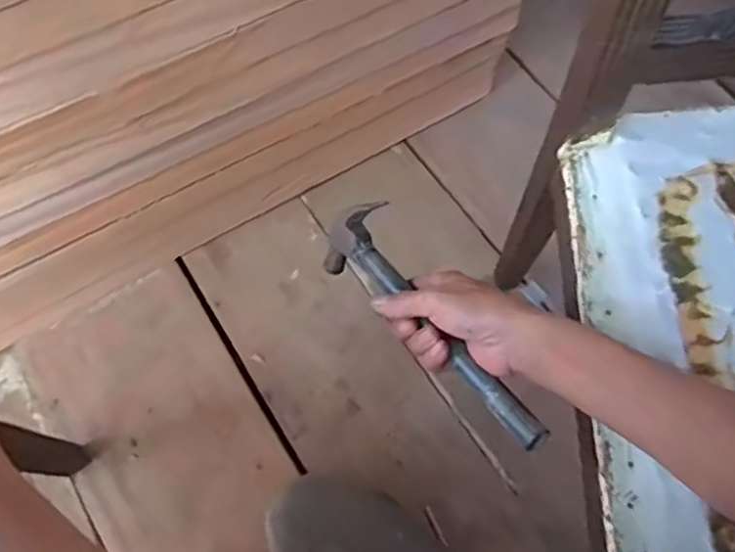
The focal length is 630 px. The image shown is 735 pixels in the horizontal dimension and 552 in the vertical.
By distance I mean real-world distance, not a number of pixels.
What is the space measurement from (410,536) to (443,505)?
0.598 ft

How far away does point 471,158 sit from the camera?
106.7 cm

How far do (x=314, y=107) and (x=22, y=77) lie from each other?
0.39 m

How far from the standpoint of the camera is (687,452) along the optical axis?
42.6cm

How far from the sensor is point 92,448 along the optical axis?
832 mm

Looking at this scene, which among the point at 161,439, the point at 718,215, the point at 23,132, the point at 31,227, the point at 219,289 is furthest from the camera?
the point at 219,289

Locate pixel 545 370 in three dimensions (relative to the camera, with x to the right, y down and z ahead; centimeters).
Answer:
(12.8, 6.8, 45.7)

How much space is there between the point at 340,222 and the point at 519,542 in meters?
0.51

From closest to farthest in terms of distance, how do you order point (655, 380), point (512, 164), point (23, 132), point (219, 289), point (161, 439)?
point (655, 380) → point (23, 132) → point (161, 439) → point (219, 289) → point (512, 164)

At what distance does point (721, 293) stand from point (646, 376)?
12.4 centimetres

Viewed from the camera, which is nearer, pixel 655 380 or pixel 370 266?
pixel 655 380

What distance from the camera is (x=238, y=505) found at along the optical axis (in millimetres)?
808

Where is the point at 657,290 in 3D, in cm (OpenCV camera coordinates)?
(23.0, 1.1, 50.6)

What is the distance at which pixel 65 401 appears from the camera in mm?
865

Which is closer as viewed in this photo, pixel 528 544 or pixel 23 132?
pixel 23 132

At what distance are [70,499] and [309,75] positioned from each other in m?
0.63

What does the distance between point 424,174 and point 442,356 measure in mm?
588

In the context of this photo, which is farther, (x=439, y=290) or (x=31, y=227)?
(x=31, y=227)

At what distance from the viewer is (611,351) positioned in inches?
17.41

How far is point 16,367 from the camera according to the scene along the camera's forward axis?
0.90m

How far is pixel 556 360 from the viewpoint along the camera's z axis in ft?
1.49

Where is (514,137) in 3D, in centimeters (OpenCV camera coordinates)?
(25.3, -23.9, 109.3)

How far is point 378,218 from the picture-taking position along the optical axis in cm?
99.6
